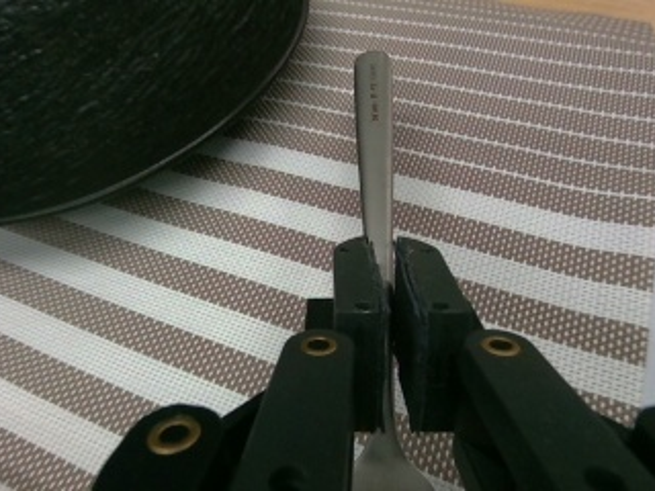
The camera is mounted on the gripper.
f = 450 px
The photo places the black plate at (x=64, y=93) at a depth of 20.3 cm.
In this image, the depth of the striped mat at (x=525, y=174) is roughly 15.5 cm.
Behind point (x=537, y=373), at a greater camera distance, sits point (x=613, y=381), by 5.4 cm.
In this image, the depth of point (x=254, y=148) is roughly 17.9 cm.
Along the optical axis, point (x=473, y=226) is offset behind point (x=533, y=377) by 8.6 cm.
